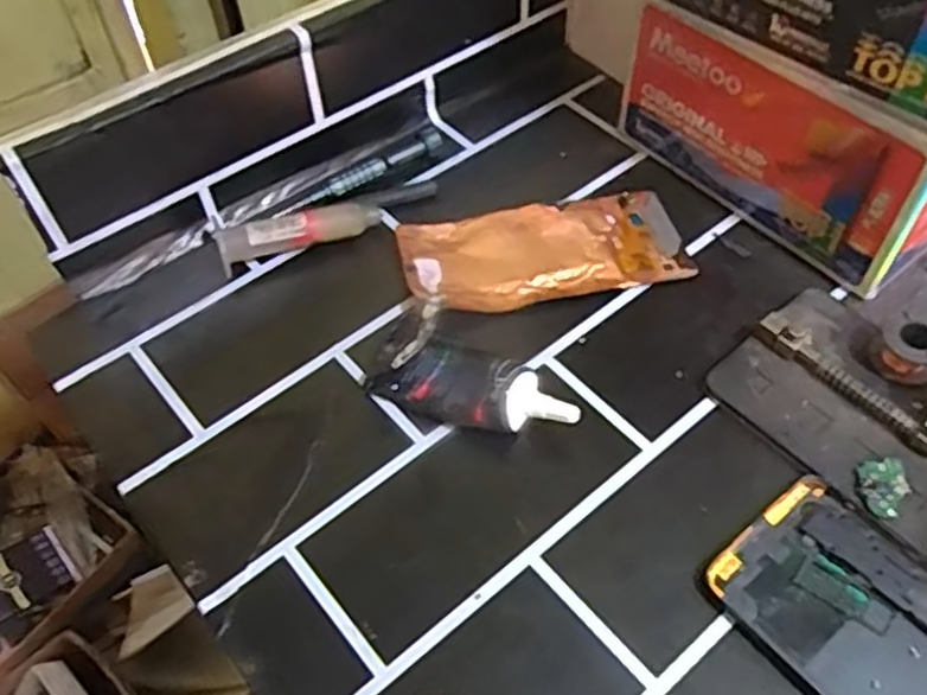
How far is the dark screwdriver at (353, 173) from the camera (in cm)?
46.9
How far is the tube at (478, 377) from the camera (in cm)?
38.1
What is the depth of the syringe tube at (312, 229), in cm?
44.4
